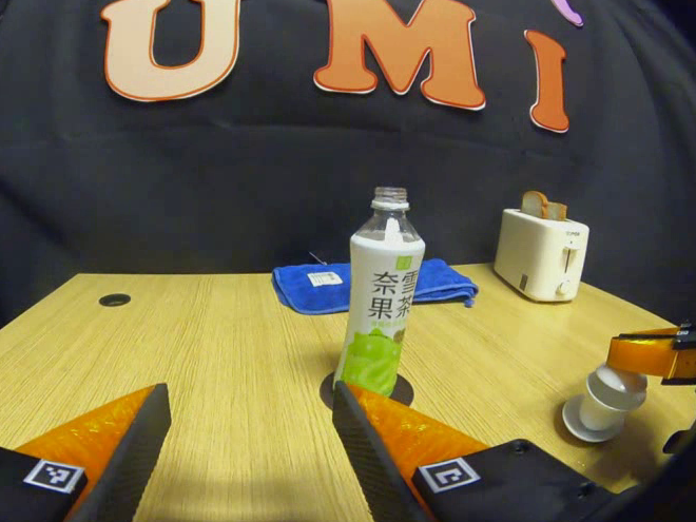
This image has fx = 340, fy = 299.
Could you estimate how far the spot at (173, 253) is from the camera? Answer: approximately 638 millimetres
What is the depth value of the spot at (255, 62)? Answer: approximately 555 millimetres
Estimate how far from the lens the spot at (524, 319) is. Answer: approximately 594 millimetres
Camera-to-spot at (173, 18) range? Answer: approximately 462 millimetres
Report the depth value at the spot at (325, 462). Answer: approximately 239 millimetres
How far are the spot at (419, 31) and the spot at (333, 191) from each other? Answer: approximately 538 millimetres
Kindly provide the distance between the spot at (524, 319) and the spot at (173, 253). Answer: approximately 735 millimetres
